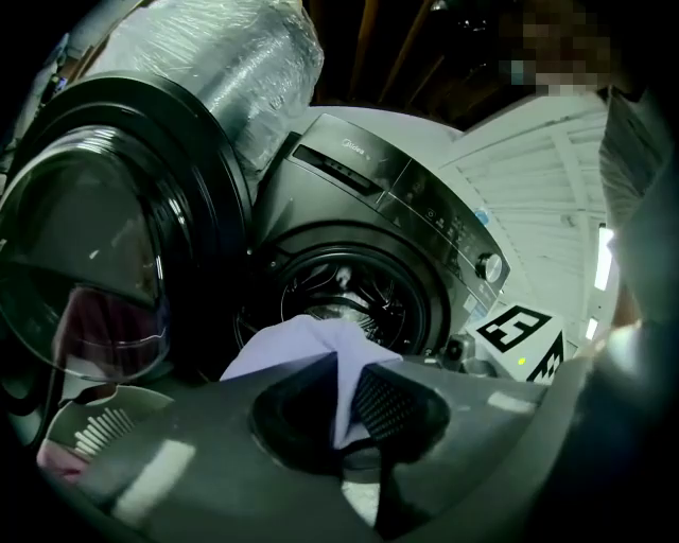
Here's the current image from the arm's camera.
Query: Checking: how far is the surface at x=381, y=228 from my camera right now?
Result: 270 mm
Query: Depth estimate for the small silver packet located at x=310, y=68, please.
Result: No small silver packet in this image
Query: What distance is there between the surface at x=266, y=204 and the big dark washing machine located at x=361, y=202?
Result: 175 mm
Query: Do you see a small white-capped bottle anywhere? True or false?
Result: False
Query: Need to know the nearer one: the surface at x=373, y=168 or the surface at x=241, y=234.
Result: The surface at x=241, y=234
